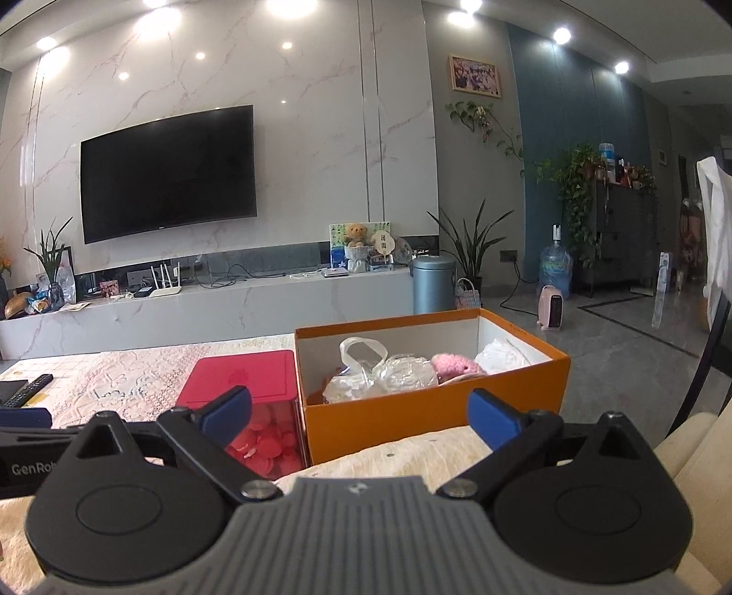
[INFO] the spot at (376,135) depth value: 1.9 m
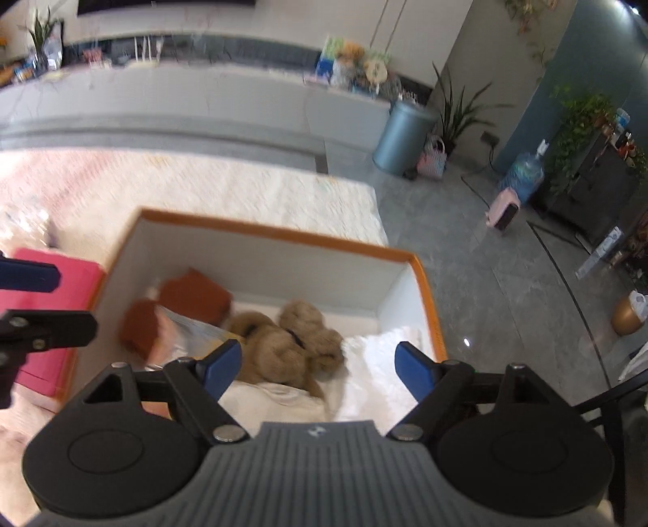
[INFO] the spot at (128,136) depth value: 1.2 m
